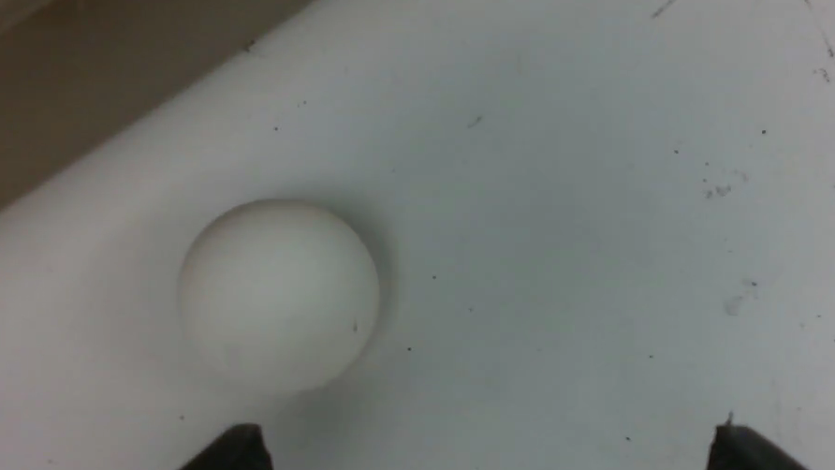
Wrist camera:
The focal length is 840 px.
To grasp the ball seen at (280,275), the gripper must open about 0.038 m.
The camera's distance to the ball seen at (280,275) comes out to 0.155 m.
